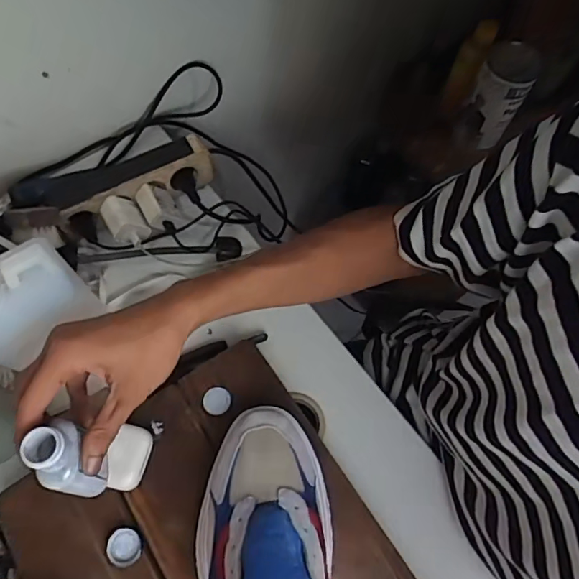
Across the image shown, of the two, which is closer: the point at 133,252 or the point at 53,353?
the point at 53,353

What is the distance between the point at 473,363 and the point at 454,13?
2.702ft

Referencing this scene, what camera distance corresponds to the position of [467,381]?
16.70 inches

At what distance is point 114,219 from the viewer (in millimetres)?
582

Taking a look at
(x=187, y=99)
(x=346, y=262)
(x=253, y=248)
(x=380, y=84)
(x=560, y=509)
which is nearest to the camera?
(x=560, y=509)

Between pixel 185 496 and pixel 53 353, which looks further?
pixel 185 496

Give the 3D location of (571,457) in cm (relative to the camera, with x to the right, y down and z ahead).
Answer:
(16.6, 9.9, 30.0)

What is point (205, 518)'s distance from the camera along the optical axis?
1.428ft

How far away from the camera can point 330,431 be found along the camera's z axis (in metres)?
0.572

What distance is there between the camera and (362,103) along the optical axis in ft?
3.536

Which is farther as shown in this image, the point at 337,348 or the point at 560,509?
the point at 337,348

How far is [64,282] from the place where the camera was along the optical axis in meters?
0.425

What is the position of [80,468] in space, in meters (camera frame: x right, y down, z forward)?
(-0.153, 0.130, 0.372)

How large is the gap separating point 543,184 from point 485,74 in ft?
1.996

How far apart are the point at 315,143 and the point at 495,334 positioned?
86.8cm

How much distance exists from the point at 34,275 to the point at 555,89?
0.939 metres

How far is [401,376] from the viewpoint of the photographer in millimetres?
604

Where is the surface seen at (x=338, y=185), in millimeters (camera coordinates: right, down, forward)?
(121, -255, 1255)

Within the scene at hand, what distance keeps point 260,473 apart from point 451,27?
0.947 meters

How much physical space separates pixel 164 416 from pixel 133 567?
0.132m

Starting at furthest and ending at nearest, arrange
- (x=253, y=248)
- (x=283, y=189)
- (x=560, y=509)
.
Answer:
(x=283, y=189), (x=253, y=248), (x=560, y=509)

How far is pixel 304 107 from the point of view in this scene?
1094 millimetres

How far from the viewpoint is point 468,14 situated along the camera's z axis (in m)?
0.976
